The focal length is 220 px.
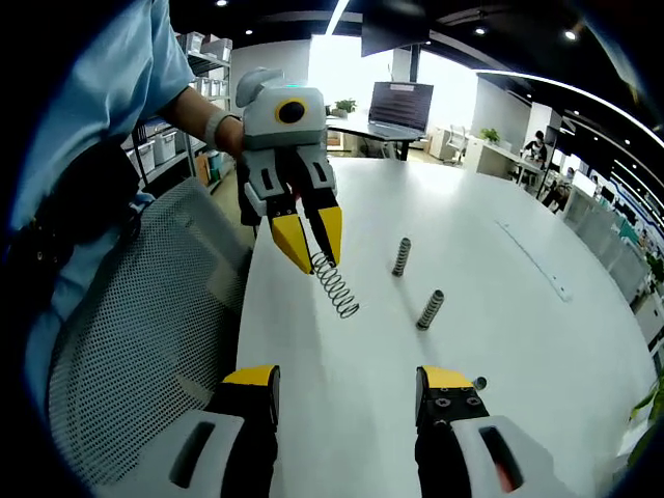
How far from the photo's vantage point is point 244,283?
331 millimetres

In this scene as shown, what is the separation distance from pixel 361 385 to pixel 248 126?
0.860 ft

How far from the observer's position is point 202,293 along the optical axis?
24.1cm

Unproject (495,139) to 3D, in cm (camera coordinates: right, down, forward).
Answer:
(282.5, -230.8, 284.2)

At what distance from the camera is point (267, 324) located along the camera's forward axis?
239 millimetres

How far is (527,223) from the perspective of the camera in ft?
1.67

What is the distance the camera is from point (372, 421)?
0.543 ft

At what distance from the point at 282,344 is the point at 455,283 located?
0.26 meters

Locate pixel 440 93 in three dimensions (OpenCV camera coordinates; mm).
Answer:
(1924, -3348, 3030)

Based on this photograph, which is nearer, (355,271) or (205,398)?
(205,398)

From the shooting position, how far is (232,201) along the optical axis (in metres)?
2.12

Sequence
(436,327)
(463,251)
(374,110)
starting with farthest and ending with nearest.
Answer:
(374,110) → (463,251) → (436,327)

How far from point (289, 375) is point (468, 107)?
512.4cm

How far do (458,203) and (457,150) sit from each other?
4025 mm

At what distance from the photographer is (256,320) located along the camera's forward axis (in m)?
0.24

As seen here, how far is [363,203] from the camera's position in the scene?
1.546ft

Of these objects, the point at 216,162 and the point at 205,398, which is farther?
the point at 216,162

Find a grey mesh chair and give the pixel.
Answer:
[157,312]
